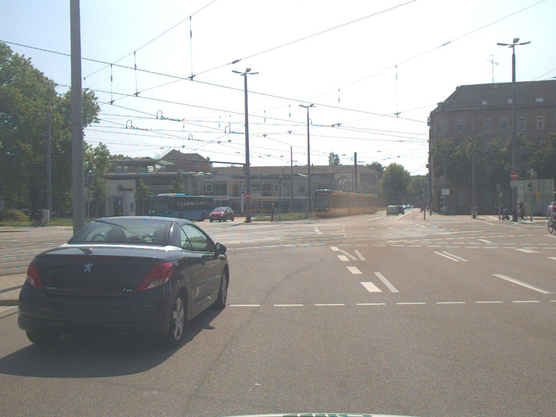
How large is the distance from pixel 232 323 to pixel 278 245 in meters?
13.9

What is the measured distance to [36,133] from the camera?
64471mm

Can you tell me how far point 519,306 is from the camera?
9.07 m

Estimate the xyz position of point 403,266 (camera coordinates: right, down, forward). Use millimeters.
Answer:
(3383, 1478, 14945)

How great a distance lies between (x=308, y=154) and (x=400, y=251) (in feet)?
186

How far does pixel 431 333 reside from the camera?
7.14 meters

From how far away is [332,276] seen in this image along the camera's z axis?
42.7ft

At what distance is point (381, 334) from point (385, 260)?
9.84m

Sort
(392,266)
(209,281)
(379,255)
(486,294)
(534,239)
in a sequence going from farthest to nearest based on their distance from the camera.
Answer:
(534,239)
(379,255)
(392,266)
(486,294)
(209,281)

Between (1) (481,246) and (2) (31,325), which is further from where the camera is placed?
(1) (481,246)

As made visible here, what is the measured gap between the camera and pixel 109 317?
5.49 metres

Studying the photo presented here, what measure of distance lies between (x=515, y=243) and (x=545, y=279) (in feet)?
36.3

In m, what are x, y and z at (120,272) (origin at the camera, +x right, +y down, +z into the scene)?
(-1.57, 0.61, 5.65)

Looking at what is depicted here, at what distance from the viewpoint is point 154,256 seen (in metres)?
5.69

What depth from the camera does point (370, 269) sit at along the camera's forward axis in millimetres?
14404

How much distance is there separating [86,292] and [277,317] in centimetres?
328

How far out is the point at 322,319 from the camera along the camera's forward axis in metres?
8.05

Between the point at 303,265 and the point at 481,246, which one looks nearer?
the point at 303,265

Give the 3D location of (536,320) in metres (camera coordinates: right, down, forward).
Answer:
(3.68, 1.53, 7.87)

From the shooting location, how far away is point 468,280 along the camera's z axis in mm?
12205

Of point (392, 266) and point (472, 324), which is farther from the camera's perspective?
point (392, 266)

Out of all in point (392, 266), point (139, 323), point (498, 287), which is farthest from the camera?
point (392, 266)

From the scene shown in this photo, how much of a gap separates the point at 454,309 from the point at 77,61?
911cm
